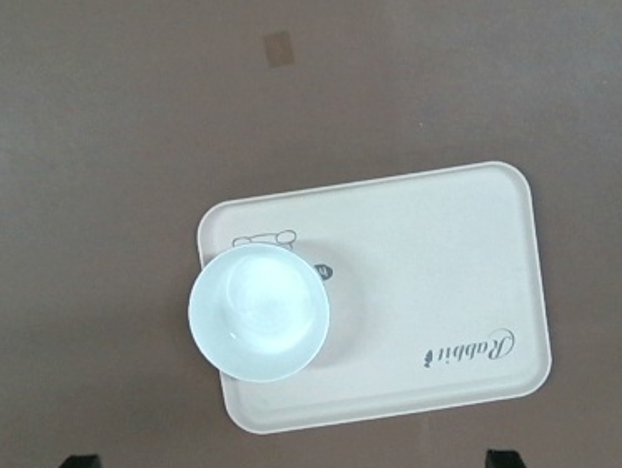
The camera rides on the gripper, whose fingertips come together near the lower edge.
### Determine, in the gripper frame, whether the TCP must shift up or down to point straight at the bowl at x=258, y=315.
down

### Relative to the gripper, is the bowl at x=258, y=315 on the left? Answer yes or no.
yes

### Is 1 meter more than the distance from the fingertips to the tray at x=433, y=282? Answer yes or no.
yes

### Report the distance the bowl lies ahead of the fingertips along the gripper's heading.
about 0.417 meters

